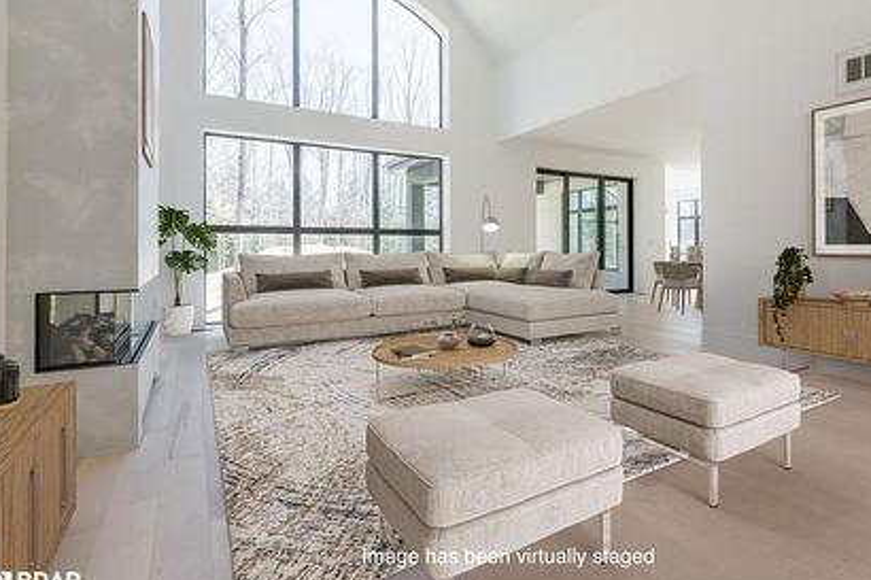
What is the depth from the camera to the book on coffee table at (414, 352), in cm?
326.2
